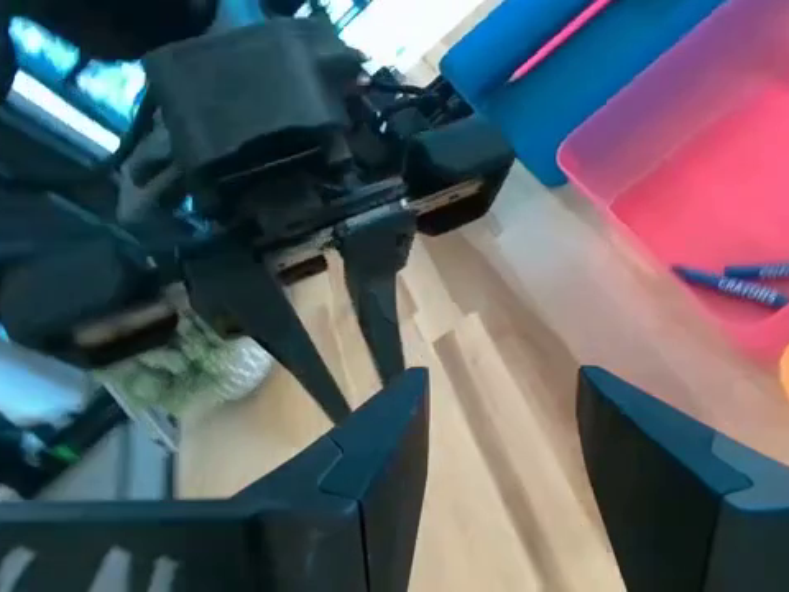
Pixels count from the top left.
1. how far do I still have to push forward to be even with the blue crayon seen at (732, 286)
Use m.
The forward offset of the blue crayon seen at (732, 286) from the gripper's fingertips along the tool axis is 0.199 metres.
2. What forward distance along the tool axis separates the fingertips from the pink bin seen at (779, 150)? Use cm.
For the fingertips to be even with the pink bin seen at (779, 150), the arm must advance 25.8 centimetres.
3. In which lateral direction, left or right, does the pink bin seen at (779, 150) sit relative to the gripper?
Relative to the end effector, the pink bin seen at (779, 150) falls on the right.
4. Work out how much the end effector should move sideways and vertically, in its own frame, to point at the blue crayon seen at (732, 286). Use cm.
The sideways and vertical offset from the gripper's axis to the blue crayon seen at (732, 286) is 15.0 centimetres to the right and 4.8 centimetres down.
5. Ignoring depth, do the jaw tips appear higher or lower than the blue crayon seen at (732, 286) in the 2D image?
The jaw tips are lower in the 2D image.
